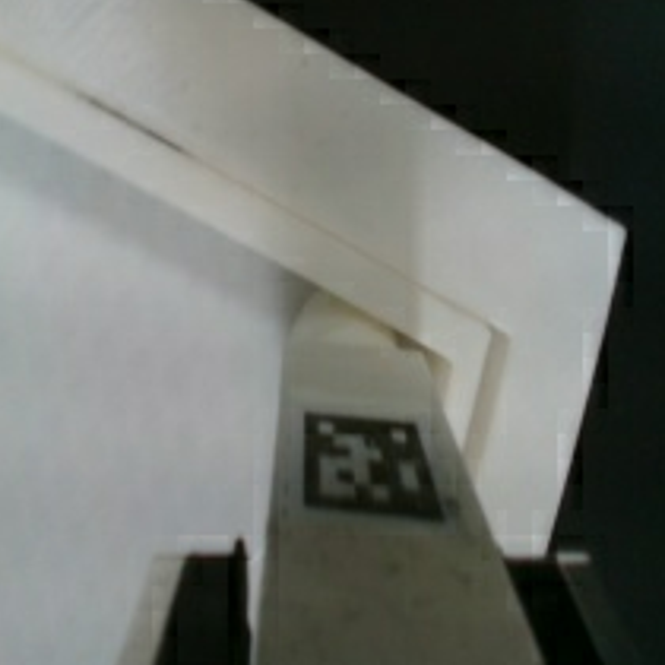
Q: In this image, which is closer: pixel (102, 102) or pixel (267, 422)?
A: Of pixel (102, 102) and pixel (267, 422), the shallower in depth is pixel (102, 102).
